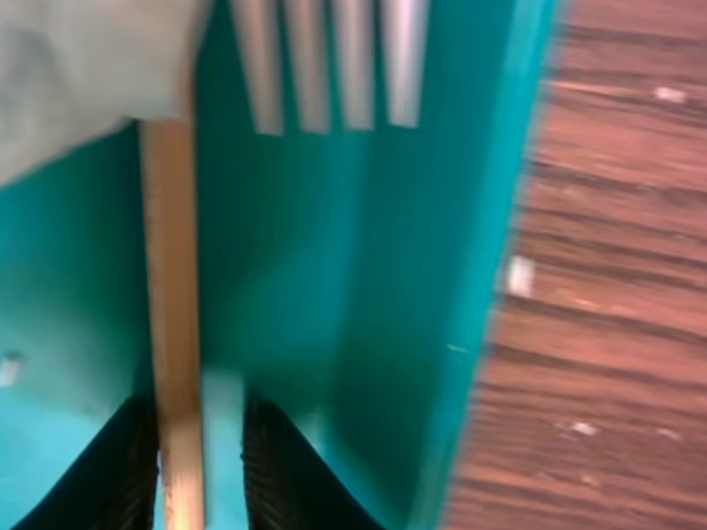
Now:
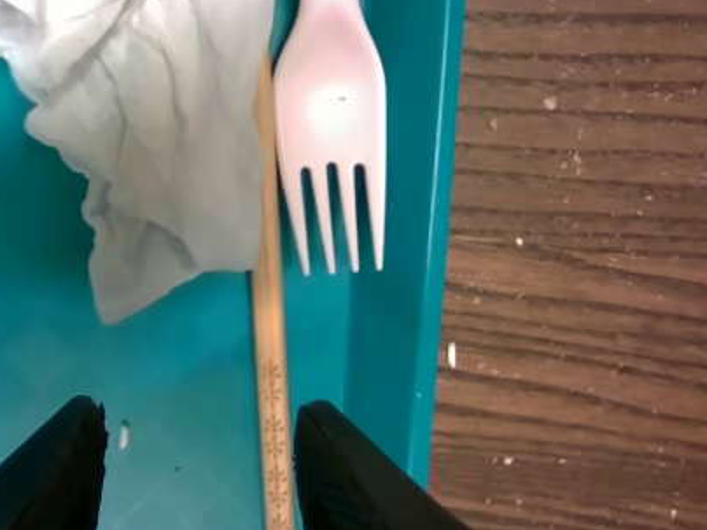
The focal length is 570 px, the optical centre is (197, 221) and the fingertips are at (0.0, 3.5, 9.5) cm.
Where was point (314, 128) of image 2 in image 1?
out of view
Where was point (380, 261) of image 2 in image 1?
[408, 113]
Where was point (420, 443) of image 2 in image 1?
[453, 417]
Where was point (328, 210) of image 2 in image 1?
[308, 15]
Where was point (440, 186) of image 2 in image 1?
out of view
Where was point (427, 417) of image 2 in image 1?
[465, 380]
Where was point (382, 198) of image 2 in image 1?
out of view
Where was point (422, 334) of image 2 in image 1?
[478, 251]
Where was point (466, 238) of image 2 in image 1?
[572, 86]
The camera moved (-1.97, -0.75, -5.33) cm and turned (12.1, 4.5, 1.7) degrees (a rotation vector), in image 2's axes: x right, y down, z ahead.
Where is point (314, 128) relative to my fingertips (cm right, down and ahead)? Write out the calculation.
Match in image 1: out of view, so can't triangulate
Depth by eye ≈ 12.1 cm
Right of the camera = (x − centre x) × depth / focal length = (314 − 197) × 12.1 / 570 = 2.5 cm
Down from the camera = (y − centre y) × depth / focal length = (128 − 221) × 12.1 / 570 = -2.0 cm
From the fingertips = (right, down, depth) − fingertips = (2.5, -2.0, 12.1) − (0.0, 3.5, 9.5) = (2.5, -5.5, 2.6) cm
Between the fingers? no
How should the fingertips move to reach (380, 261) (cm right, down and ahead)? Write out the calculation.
Match in image 1: (408, 113)
Lens distortion: small
Without the rotation = (408, 113) rotated by (-12.1, -4.5, -1.7) degrees = (354, 231)
Disparity in y = 231 − 261 = -30 px
Pixels from centre = 231 − 221 = 10 px
Depth = (focal length × move down − pixels from centre × move ahead) / disparity = (570 × (-0.75) − 10 × (-5.33)) / (-30) = (-427.5 − (-53.3)) / (-30) = -374.2 / (-30) = 12.5 cm
Right of the camera = (x − centre x) × depth / focal length = (380 − 197) × 12.5 / 570 = 4.0 cm
Down from the camera = (y − centre y) × depth / focal length = (261 − 221) × 12.5 / 570 = 0.9 cm
From the fingertips = (right, down, depth) − fingertips = (4.0, 0.9, 12.5) − (0.0, 3.5, 9.5) = (4.0, -2.6, 3.0) cm
Between the fingers? no
